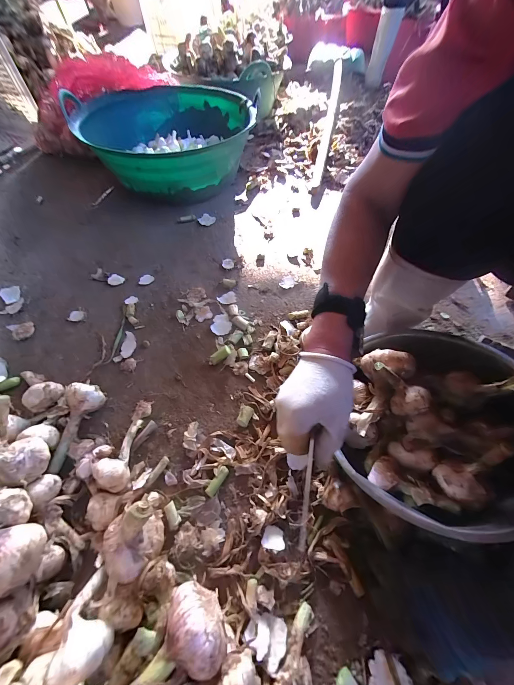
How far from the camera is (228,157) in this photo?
2.500ft

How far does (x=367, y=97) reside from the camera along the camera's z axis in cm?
127.4

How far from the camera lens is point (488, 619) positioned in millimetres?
228

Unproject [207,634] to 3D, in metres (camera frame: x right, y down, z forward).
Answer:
(-0.046, 0.272, 0.240)

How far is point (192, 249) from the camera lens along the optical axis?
0.694 m

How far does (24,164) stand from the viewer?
979mm

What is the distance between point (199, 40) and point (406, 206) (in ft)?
4.280

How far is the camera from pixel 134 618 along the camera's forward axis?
0.296 m

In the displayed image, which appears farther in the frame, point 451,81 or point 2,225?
point 2,225

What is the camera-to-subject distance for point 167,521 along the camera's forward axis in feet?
1.213

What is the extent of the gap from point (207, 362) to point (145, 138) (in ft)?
3.199

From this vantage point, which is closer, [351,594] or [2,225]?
[351,594]

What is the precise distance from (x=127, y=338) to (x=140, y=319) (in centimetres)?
6.4

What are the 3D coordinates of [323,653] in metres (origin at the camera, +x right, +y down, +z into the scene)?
(0.080, 0.373, 0.308)

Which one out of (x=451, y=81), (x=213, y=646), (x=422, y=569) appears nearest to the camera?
(x=451, y=81)

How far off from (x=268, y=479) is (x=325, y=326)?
0.262m

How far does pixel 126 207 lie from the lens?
2.678ft

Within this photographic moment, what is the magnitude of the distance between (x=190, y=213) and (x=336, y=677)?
3.137 feet

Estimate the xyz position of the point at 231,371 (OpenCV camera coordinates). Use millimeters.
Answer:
(-49, 57, 503)

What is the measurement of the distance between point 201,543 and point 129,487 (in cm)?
13.6

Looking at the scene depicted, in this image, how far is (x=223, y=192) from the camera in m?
0.854

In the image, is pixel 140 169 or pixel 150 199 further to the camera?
pixel 150 199

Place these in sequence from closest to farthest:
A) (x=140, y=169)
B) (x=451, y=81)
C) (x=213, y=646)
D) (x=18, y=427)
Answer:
(x=451, y=81) < (x=213, y=646) < (x=18, y=427) < (x=140, y=169)
